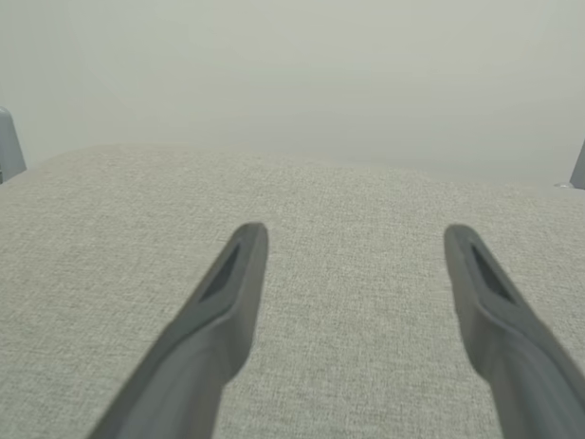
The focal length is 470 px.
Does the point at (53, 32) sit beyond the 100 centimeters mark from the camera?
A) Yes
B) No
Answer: B
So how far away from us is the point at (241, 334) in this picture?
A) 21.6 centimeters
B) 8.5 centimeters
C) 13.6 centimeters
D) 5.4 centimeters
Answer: B
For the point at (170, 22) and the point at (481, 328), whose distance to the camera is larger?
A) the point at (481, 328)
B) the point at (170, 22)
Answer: B
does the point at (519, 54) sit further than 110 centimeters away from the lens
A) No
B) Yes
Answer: A
